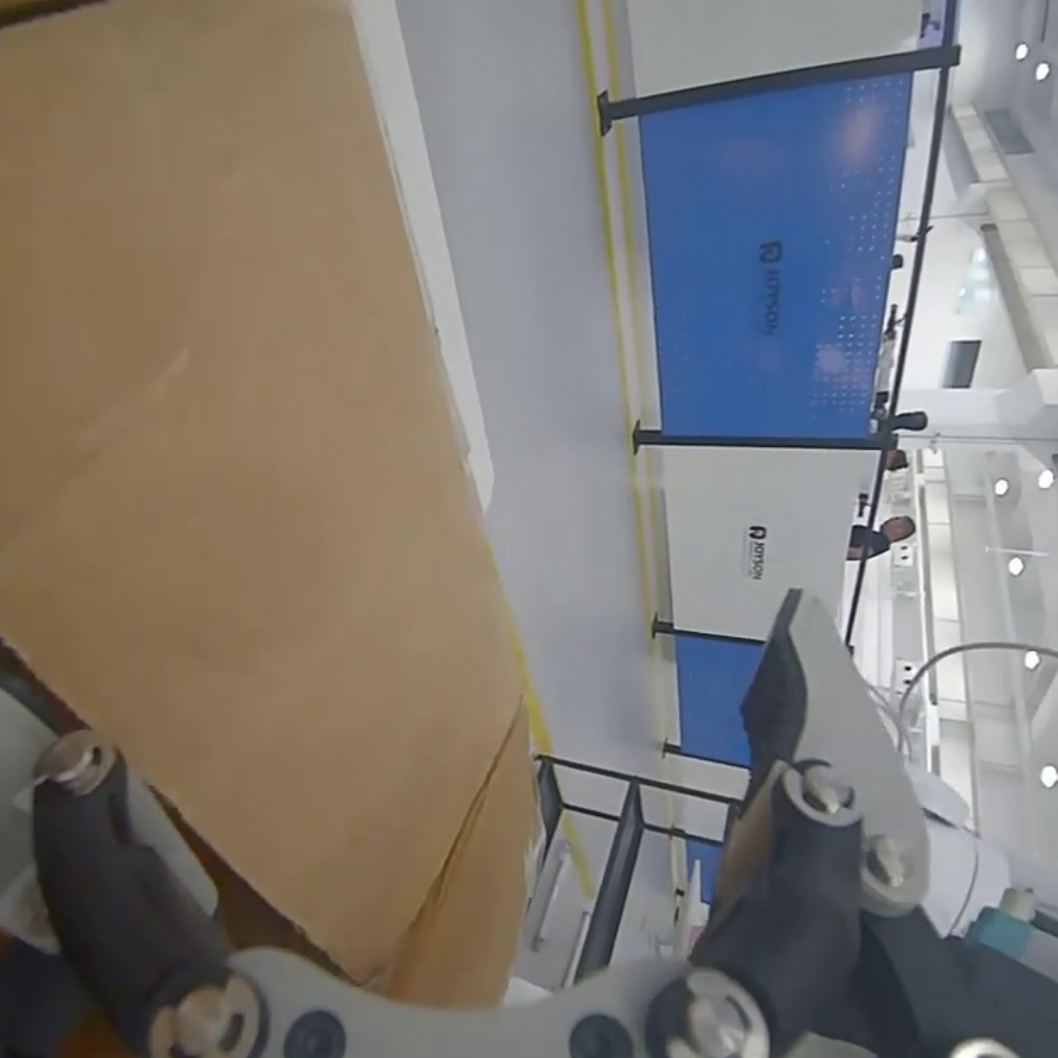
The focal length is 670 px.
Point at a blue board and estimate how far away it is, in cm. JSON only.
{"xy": [772, 200], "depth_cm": 241.5}
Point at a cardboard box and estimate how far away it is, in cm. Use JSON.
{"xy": [88, 287], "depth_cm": 8.6}
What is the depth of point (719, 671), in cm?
410.3
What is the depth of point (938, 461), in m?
5.628
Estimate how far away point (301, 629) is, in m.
0.140
